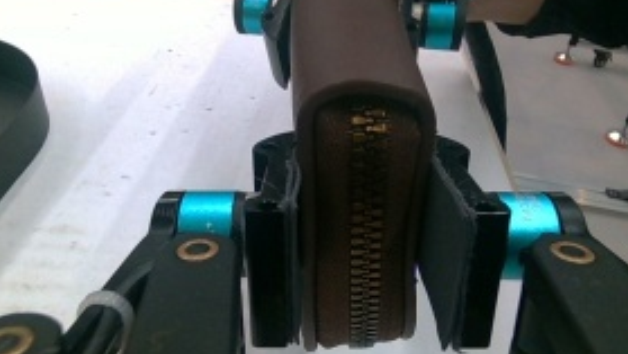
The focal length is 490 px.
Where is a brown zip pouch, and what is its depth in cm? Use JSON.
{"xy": [363, 113], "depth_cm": 8.6}
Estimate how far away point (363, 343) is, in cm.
10.4
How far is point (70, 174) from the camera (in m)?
0.265
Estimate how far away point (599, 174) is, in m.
1.358
